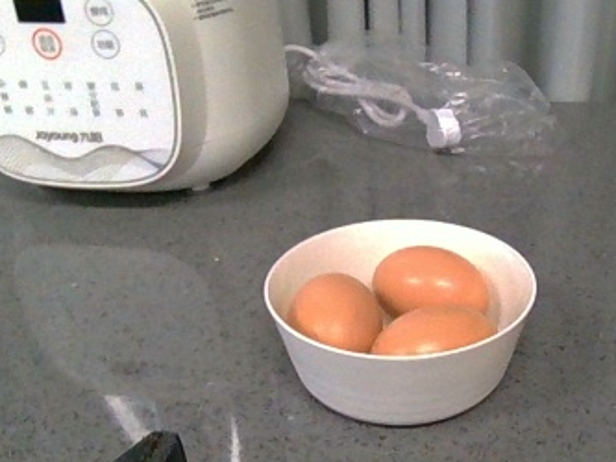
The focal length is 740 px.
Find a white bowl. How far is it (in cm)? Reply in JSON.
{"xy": [402, 390], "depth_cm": 29.3}
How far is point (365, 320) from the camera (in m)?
0.320
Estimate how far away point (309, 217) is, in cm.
50.0
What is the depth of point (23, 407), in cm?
32.6
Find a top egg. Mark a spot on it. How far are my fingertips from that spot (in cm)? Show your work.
Where the fingertips would meet: pixel (468, 453), depth ≈ 10.0 cm
Top egg: pixel (415, 278), depth ≈ 34.8 cm
Forward = object depth - fingertip depth = 34.8 - 10.0 = 24.8 cm
Right of the fingertips ≈ -0.6 cm
Down from the fingertips ≈ -2.7 cm
Total distance = √(forward² + right² + down²) = √(24.8² + (-0.6)² + (-2.7)²) = 25.0 cm
